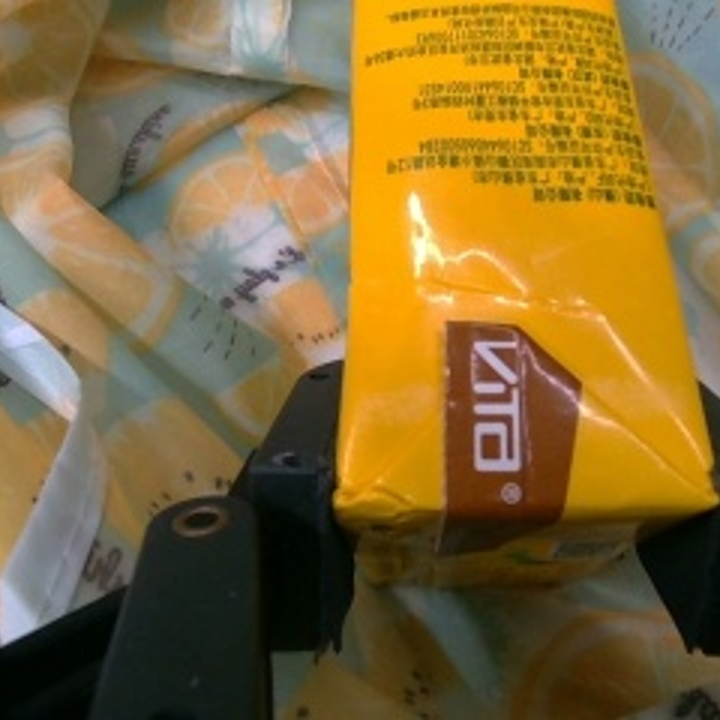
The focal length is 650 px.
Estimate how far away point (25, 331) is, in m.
0.096
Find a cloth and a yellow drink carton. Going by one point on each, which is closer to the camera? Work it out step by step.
Cloth: at (19, 226), depth ≈ 10.5 cm
Yellow drink carton: at (514, 271), depth ≈ 6.8 cm
Compare the depths: 6.8 < 10.5
Closer: yellow drink carton
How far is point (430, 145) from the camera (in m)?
0.074
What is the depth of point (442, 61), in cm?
7.8
